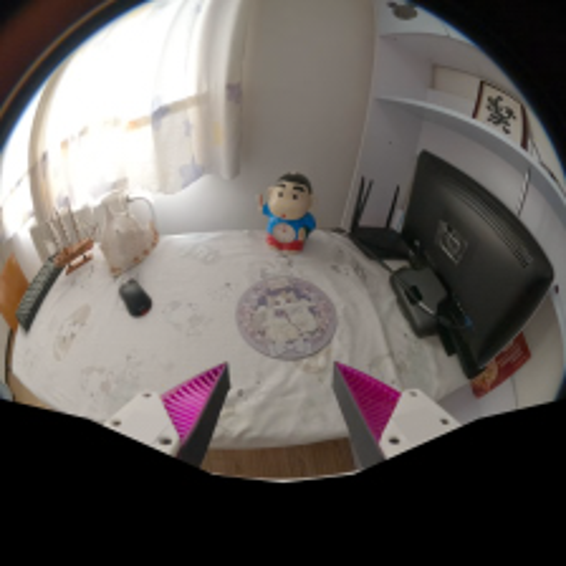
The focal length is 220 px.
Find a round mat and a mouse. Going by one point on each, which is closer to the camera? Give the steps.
Round mat: pixel (286, 317), depth: about 48.6 cm
Mouse: pixel (135, 299), depth: about 43.9 cm
Compare the depths: 43.9 < 48.6
Closer: mouse
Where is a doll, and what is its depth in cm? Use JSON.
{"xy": [291, 213], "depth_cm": 53.2}
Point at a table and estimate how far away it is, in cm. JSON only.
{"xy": [152, 367], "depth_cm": 35.7}
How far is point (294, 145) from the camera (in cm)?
70.8
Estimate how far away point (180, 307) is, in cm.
47.1
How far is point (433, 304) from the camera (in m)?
0.448
